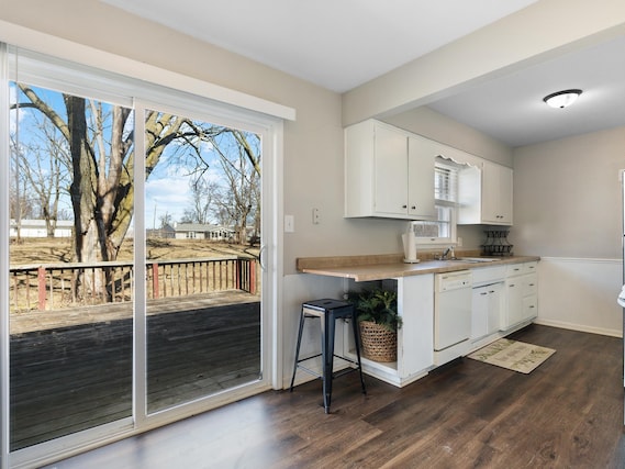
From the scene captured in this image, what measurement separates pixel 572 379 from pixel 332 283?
2.02m

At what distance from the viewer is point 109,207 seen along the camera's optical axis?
1.91m

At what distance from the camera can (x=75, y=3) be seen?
170 cm

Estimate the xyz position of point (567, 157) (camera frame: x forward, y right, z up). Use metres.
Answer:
(4.46, 3.19, 0.97)

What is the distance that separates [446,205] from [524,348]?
5.62 ft

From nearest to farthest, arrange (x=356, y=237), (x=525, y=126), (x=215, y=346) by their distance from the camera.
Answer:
1. (x=215, y=346)
2. (x=356, y=237)
3. (x=525, y=126)

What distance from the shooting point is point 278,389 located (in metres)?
2.55

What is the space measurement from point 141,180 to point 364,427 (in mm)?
1950

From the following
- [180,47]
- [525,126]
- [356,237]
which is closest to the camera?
[180,47]

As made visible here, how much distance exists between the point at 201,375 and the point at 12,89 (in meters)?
1.97

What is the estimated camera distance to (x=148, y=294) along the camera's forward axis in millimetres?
2034

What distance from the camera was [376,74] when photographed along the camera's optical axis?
2.66 m

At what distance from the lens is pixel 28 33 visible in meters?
1.51

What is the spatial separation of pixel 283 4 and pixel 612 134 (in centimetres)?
427

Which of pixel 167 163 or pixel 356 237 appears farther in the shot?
pixel 356 237

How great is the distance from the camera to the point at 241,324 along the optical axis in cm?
254

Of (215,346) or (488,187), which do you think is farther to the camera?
(488,187)

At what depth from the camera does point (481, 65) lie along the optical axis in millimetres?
2091

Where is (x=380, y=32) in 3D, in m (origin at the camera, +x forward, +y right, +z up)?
(2.13, 0.41, 1.24)

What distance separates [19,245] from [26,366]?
0.68 meters

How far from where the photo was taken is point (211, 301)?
7.79 feet

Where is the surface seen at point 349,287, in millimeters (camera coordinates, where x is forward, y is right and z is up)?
(3026, 322, -460)

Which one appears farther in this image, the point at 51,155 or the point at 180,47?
the point at 180,47
